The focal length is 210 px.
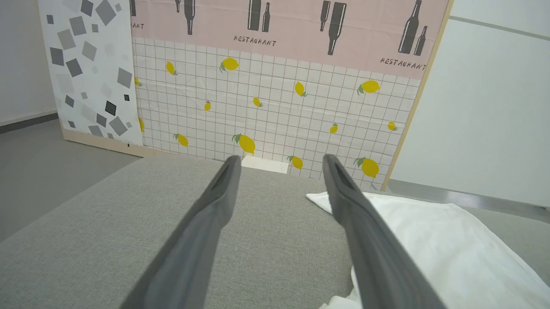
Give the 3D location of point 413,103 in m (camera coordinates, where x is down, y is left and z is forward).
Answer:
(-0.182, -0.579, 0.862)

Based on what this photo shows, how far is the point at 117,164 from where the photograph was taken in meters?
1.104

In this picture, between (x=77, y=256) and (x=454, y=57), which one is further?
(x=454, y=57)

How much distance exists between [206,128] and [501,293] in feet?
3.516

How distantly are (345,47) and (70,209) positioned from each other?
0.936m

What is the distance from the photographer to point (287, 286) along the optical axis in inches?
10.26

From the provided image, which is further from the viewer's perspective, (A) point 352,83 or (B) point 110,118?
(B) point 110,118

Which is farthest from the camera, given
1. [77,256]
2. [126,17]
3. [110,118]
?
[110,118]

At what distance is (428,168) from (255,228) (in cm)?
116.2

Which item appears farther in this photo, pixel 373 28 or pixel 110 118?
pixel 110 118

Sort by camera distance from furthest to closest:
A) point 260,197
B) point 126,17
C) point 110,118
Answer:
1. point 110,118
2. point 126,17
3. point 260,197

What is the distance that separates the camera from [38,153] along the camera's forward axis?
110.5 centimetres

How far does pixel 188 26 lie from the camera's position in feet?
2.908

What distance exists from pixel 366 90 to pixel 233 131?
2.069ft

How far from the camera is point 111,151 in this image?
1215 millimetres

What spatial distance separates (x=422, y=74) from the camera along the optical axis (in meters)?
0.818

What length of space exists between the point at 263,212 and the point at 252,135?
0.687 meters

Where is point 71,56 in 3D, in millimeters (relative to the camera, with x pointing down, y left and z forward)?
(-454, 1016, 1016)

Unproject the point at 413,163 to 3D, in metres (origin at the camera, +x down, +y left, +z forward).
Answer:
(0.087, -0.753, 1.121)

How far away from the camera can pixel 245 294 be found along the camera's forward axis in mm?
246

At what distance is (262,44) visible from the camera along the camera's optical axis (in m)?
0.871

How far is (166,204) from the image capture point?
370 millimetres

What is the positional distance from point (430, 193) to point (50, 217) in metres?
1.523
